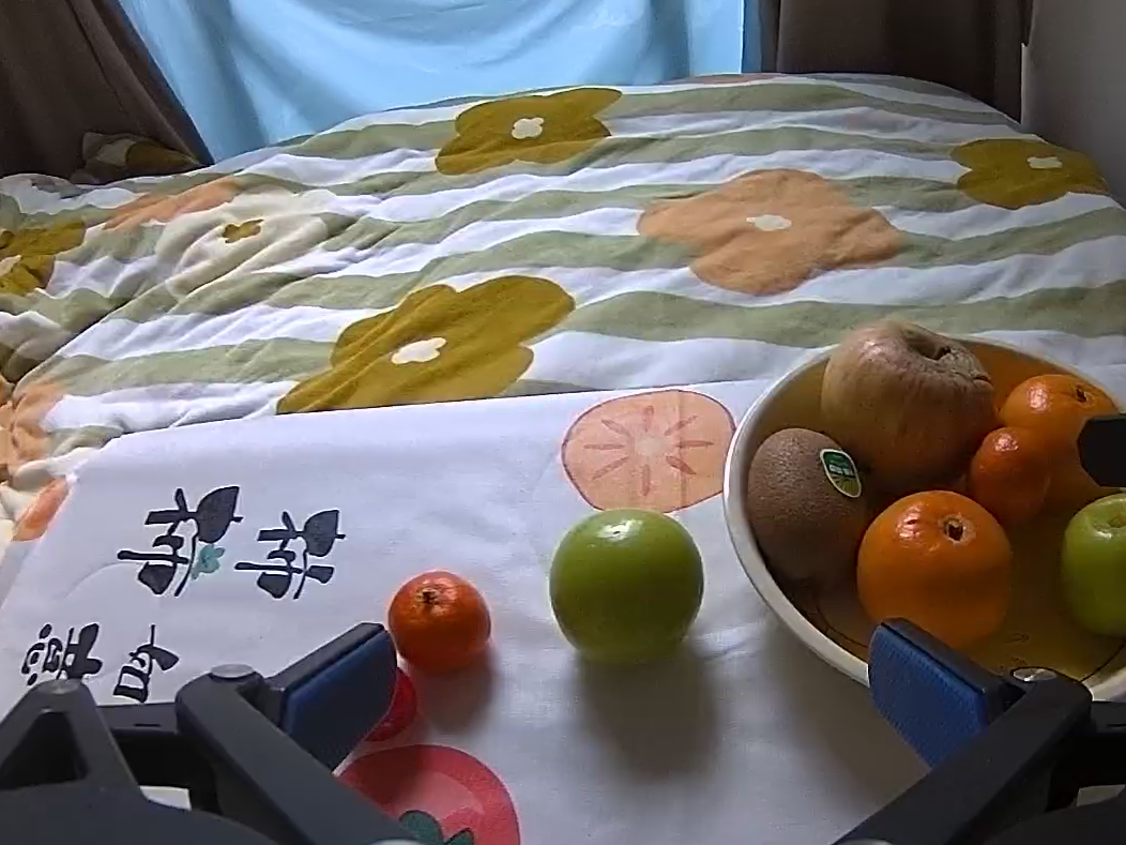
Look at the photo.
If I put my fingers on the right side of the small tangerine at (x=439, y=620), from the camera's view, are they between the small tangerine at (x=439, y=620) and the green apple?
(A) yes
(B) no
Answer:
A
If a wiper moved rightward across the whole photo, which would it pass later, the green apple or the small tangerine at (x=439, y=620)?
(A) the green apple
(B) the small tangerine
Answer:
A
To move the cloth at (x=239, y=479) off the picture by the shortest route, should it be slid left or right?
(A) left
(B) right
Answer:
A
